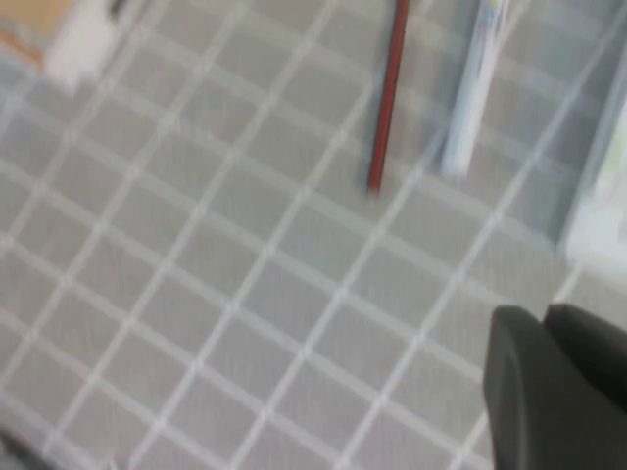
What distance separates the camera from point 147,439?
335 millimetres

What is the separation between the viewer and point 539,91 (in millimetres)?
320

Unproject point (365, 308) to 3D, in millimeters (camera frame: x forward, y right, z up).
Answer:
(321, 33, -37)

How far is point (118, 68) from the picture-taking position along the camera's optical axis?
1.215 feet

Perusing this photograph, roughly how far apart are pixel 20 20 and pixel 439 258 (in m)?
0.282

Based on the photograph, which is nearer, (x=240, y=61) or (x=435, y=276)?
(x=435, y=276)

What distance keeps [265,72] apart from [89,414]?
22.4 centimetres

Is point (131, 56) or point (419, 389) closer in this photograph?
point (419, 389)

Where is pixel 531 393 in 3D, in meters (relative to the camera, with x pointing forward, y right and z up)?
(0.085, 0.032, -0.022)

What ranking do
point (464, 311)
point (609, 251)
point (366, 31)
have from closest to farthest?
point (609, 251) → point (464, 311) → point (366, 31)

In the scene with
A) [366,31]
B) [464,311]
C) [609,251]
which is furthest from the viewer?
[366,31]

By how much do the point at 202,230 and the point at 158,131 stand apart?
0.068 m

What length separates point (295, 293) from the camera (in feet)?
1.082

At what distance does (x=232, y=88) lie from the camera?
13.95 inches

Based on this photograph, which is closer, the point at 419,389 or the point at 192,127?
the point at 419,389

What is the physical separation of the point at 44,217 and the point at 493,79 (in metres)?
0.275

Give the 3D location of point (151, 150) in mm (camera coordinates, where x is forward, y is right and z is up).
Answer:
(358, -93, 55)

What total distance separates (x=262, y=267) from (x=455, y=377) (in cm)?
11.9

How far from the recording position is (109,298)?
1.150 ft

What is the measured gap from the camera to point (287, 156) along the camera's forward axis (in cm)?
34.2

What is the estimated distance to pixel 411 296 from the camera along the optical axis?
31.8 centimetres

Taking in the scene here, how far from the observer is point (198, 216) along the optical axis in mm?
347

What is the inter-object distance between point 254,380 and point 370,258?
94 millimetres
